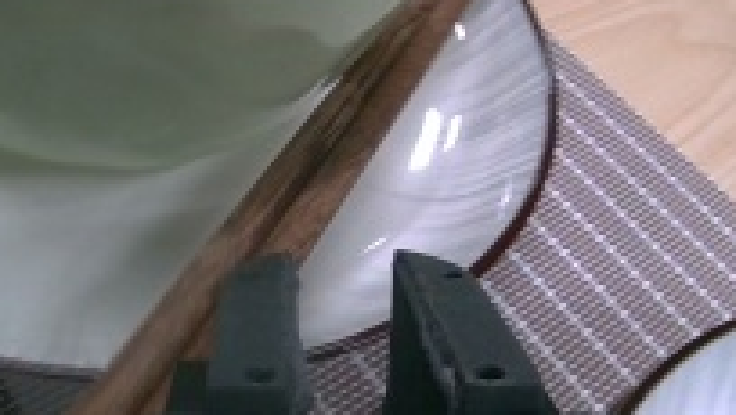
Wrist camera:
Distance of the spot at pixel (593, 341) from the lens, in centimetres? The camera is 17.9 centimetres from the spot at pixel (593, 341).
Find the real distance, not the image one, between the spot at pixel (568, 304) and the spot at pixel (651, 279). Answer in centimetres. Around 2.7 centimetres, point to point.
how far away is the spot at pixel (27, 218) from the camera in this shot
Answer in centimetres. Close to 14.7 centimetres.
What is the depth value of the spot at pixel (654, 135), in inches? The depth is 9.3 inches.
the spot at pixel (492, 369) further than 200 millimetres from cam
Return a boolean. False
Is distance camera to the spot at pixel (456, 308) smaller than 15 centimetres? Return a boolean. True
